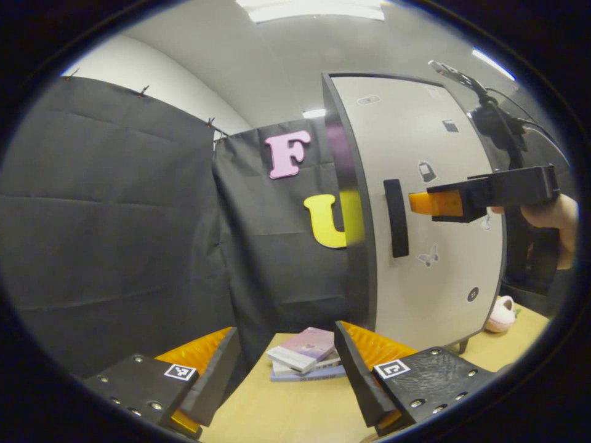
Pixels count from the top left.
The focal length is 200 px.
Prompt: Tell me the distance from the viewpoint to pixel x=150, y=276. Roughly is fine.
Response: roughly 0.62 meters

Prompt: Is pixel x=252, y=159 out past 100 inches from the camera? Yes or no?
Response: no

